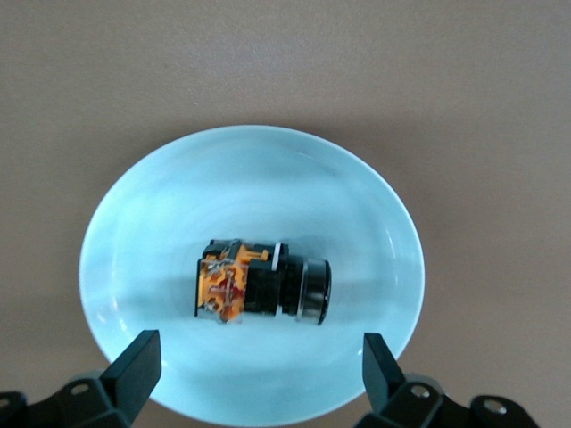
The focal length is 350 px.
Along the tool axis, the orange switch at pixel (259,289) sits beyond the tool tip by 1.3 cm.
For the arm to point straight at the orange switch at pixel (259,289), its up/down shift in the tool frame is 2.1 cm up.
